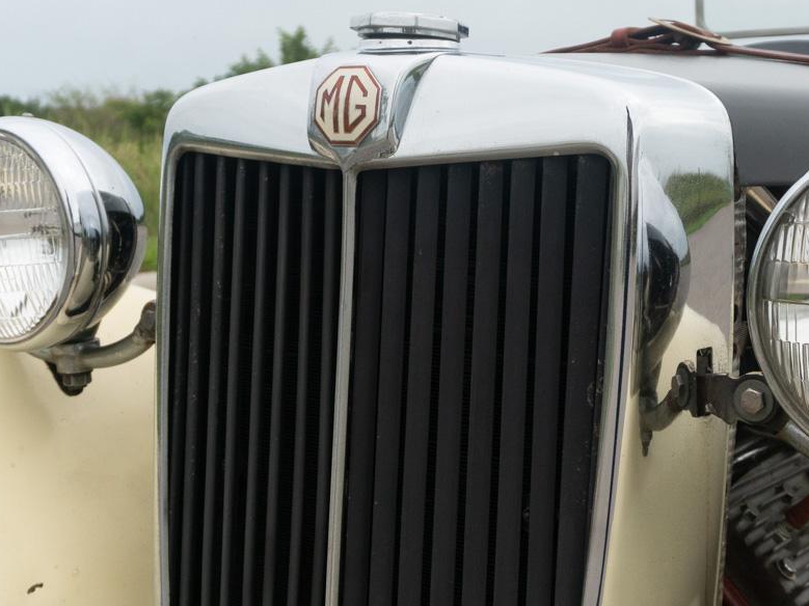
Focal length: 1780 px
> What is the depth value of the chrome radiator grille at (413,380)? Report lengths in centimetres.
121.7 cm
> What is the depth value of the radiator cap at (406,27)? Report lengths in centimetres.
131.4 cm
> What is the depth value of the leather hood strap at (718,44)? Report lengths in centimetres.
162.4 cm
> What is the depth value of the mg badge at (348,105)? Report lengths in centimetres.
122.6 cm
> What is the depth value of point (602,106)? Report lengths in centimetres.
117.7 cm
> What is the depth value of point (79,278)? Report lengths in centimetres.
136.3 cm
